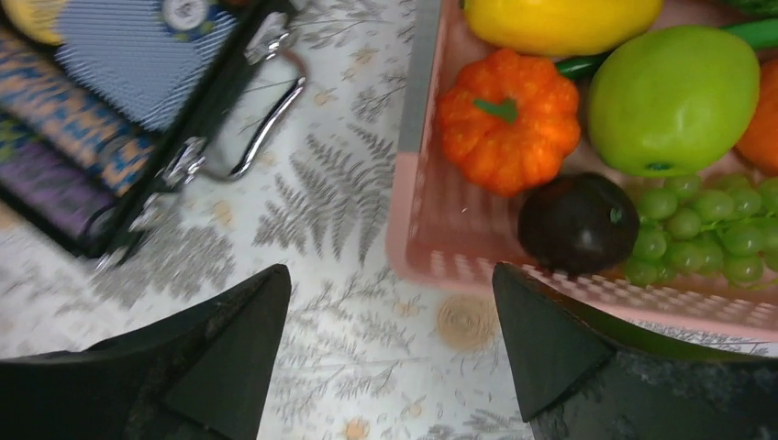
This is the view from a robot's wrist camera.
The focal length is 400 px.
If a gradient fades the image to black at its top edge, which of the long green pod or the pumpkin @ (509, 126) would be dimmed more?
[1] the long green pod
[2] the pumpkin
1
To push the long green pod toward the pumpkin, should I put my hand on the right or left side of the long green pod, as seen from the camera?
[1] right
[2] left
1
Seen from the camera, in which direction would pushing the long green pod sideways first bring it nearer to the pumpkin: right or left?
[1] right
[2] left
2
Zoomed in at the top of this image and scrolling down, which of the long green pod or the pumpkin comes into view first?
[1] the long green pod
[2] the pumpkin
1
